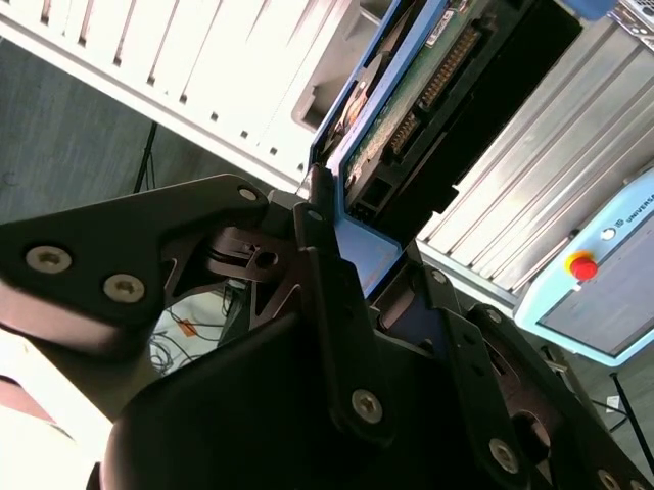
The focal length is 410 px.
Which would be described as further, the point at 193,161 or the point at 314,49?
the point at 193,161

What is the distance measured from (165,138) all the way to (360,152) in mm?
1331

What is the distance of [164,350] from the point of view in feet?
5.184

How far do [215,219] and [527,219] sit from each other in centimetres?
52.7

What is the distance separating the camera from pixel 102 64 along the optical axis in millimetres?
452

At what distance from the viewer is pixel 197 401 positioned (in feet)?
0.198

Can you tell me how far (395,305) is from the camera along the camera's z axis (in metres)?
0.128

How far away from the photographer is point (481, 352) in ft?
0.312

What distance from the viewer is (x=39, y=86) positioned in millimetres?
1269

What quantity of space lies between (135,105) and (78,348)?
0.481 metres

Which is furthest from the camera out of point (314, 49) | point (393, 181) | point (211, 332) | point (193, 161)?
point (211, 332)

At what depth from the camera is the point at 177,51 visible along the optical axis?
44.3 centimetres

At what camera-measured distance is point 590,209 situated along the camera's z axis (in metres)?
0.523

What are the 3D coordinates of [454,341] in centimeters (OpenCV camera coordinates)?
(3.0, 2.3, 9.5)

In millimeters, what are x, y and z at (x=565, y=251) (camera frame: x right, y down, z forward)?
(306, 12, 512)

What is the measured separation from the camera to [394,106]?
0.132 metres

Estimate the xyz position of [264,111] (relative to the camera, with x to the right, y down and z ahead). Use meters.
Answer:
(-0.073, -0.154, 0.475)

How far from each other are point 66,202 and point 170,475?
172.8 centimetres

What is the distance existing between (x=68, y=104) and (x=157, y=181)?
35.6cm

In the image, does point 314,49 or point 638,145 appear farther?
point 638,145

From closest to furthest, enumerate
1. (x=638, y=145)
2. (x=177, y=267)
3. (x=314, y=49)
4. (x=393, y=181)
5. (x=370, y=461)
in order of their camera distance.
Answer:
(x=370, y=461) < (x=177, y=267) < (x=393, y=181) < (x=314, y=49) < (x=638, y=145)
